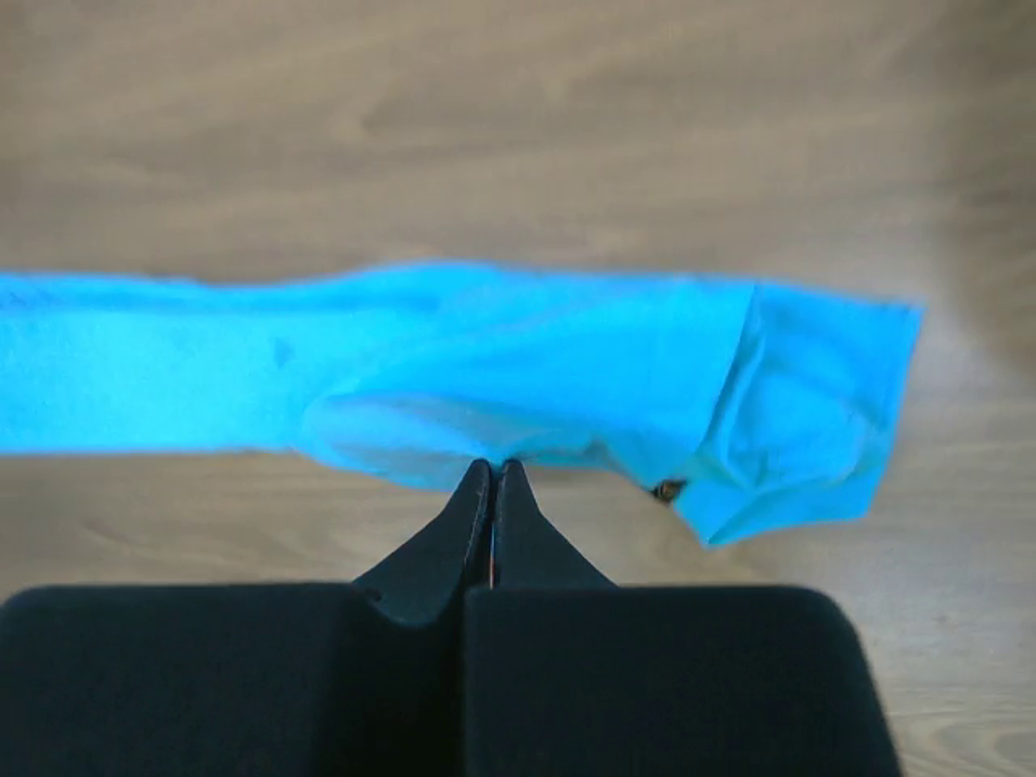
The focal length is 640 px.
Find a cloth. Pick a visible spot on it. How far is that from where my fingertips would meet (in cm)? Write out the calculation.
Where the fingertips would meet: at (496, 476), depth ≈ 14.9 cm
Cloth: at (753, 392), depth ≈ 24.8 cm
Ahead = object depth − fingertip depth = 24.8 − 14.9 = 9.9 cm
Right of the fingertips ≈ 9.6 cm
Down from the fingertips ≈ -1.9 cm
Distance = √(ahead² + right² + down²) = √(9.9² + 9.6² + (-1.9)²) = 13.9 cm
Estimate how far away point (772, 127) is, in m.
0.264
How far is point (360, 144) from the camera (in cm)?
32.2
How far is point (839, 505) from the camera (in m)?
0.249
